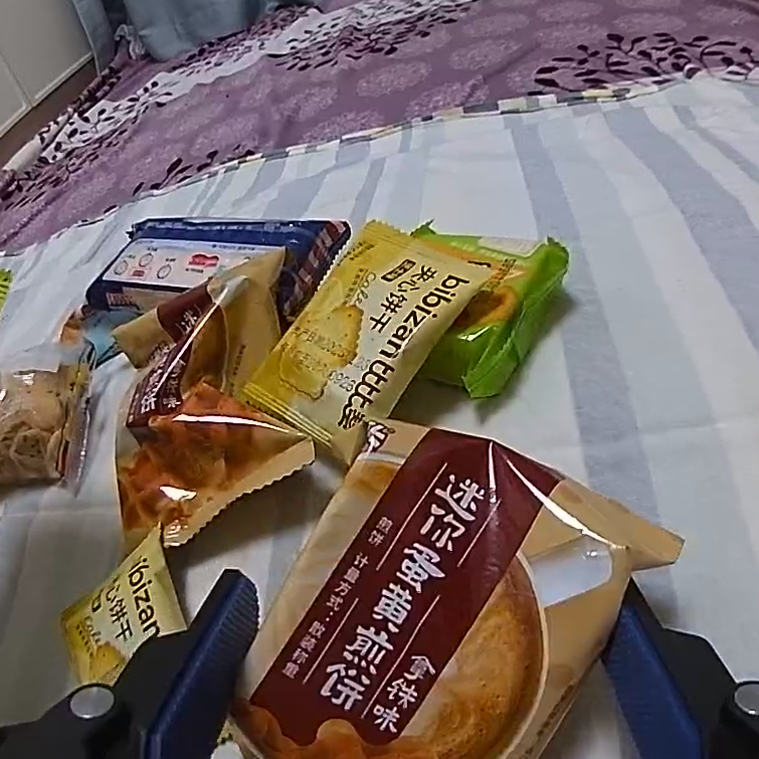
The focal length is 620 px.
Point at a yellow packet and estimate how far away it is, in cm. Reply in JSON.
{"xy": [351, 355], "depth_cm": 18.5}
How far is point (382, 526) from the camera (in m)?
0.11
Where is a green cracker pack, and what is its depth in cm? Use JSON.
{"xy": [490, 341], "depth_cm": 18.8}
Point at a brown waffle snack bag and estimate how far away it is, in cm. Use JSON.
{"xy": [423, 649], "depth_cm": 10.2}
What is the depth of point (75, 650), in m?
0.17
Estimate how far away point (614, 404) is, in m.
0.18
